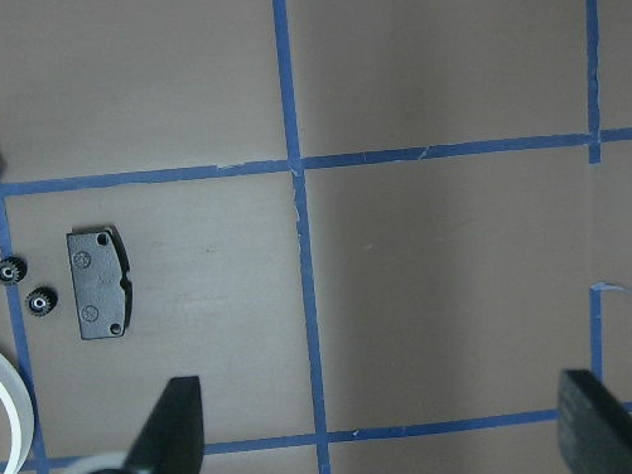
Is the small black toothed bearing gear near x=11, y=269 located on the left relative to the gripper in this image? Yes.
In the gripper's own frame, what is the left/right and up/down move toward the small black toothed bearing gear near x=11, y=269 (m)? left: 0.267, then down: 0.050
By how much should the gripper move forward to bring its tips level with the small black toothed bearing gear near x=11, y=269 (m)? 0.297
